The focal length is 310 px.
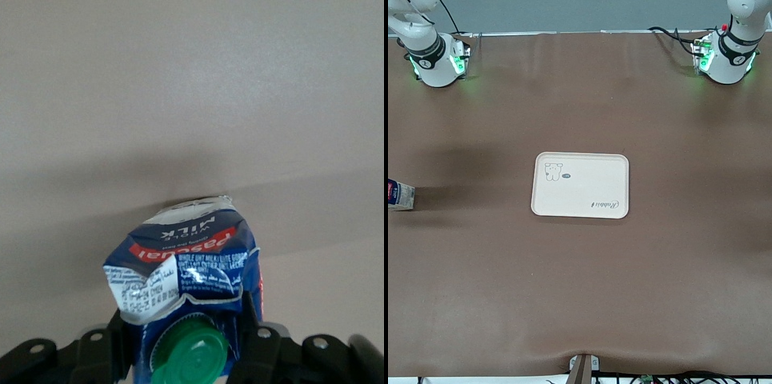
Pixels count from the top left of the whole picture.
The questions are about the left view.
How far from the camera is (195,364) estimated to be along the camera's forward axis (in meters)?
0.126

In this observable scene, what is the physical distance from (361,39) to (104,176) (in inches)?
11.09

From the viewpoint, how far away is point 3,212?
1.068 ft

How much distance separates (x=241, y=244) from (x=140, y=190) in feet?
0.610

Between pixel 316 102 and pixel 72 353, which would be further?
pixel 316 102

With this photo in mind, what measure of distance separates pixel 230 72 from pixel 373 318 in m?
0.323

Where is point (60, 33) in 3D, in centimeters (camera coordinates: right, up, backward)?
(-12.0, 14.4, -28.7)

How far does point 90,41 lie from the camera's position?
0.945ft

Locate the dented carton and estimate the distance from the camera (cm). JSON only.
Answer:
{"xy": [182, 264], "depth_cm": 13.8}

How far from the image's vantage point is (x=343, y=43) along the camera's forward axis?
28.5 cm

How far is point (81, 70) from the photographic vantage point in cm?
29.4

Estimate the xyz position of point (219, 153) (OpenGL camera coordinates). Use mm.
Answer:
(28, 39, -309)

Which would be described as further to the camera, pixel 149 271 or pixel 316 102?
pixel 316 102

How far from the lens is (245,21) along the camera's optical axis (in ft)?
0.925

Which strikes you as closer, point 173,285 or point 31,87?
point 173,285

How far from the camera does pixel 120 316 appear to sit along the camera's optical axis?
133 mm

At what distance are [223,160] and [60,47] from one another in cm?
18.4

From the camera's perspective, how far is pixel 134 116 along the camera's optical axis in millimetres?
303
